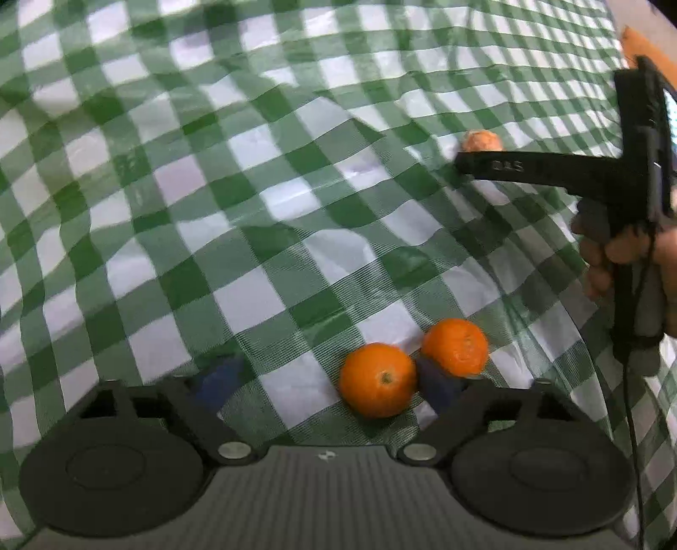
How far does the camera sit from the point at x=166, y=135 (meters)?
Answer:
0.192 meters.
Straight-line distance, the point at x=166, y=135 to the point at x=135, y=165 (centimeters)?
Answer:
3.2 centimeters.
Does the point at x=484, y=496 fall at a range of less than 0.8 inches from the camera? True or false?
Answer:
False.
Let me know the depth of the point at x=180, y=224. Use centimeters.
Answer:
18.6 centimeters.
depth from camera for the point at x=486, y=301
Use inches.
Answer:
6.9 inches.
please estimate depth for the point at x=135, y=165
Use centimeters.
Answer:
18.9 centimeters.
